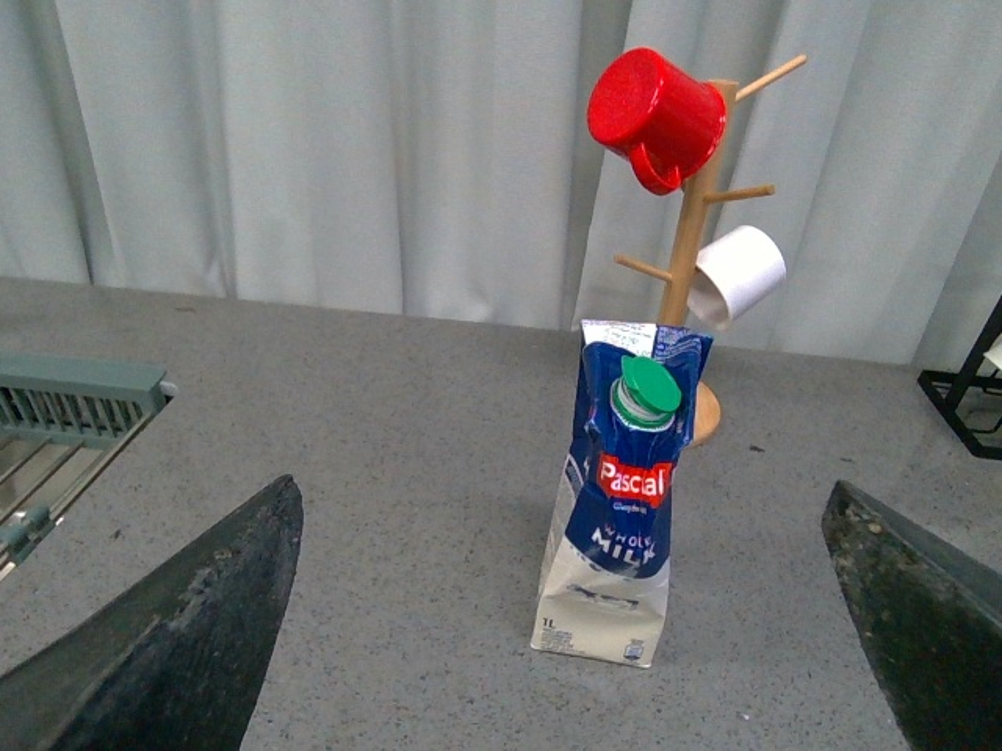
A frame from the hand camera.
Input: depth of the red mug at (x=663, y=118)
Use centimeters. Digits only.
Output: 39.8
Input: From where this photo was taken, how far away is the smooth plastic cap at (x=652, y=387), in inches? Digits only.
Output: 11.2
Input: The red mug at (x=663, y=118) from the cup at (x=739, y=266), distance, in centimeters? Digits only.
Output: 16.7
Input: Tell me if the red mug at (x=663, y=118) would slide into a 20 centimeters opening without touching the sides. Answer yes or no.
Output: Yes.
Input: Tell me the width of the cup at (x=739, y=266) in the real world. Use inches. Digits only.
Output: 3.3
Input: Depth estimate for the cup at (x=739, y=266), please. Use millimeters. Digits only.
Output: 515
